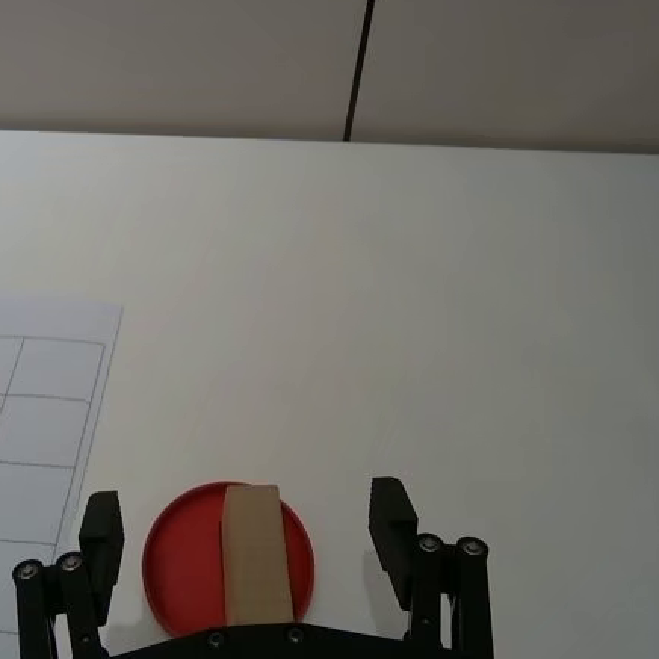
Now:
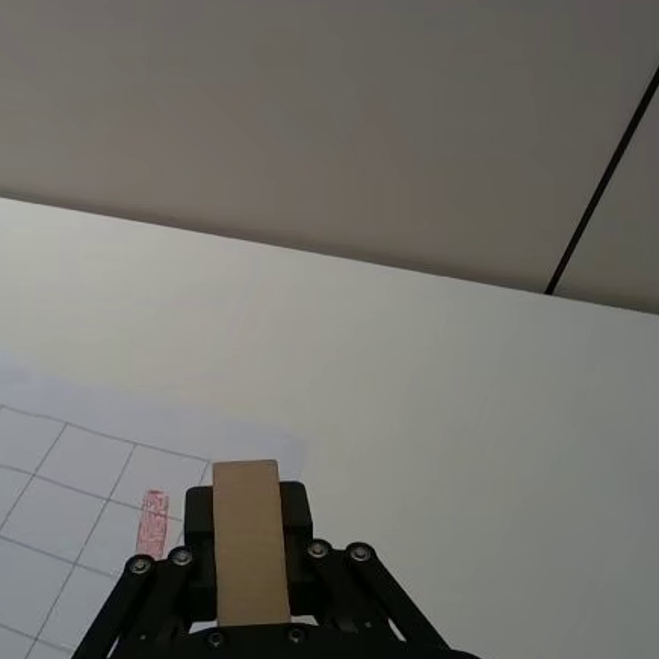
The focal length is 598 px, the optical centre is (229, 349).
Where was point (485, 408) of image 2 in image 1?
[289, 249]
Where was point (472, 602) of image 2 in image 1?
[284, 414]
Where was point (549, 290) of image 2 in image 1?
[344, 141]
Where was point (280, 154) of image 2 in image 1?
[58, 29]
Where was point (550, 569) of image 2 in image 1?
[352, 374]
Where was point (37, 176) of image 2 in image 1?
out of view
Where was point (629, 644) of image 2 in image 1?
[419, 420]
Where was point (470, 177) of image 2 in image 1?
[246, 30]
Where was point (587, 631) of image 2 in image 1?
[384, 417]
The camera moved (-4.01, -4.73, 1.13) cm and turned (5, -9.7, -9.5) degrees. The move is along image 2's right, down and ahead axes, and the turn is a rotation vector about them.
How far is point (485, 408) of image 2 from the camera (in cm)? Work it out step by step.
Same point in image 1: (289, 249)
Lens distortion: small
With the camera's turn undone = (289, 249) rotated by (-5, 9.7, 9.5) degrees = (404, 319)
Disparity in y = 319 − 408 = -89 px
Pixels from centre = 319 − 349 = -30 px
Depth = (focal length × move down − pixels from centre × move ahead) ÷ disparity = (598 × (-4.73) − (-30) × 1.13) ÷ (-89) = (-2828.54 − (-33.9)) ÷ (-89) = -2794.64 ÷ (-89) = 31.4 cm
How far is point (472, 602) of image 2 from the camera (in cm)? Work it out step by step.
Same point in image 1: (284, 414)
Lens distortion: small
With the camera's turn undone = (284, 414) rotated by (-5, 9.7, 9.5) degrees = (373, 487)
Disparity in y = 487 − 602 = -115 px
Pixels from centre = 487 − 349 = 138 px
Depth = (focal length × move down − pixels from centre × move ahead) ÷ disparity = (598 × (-4.73) − 138 × 1.13) ÷ (-115) = (-2828.54 − 155.94) ÷ (-115) = -2984.48 ÷ (-115) = 26.0 cm
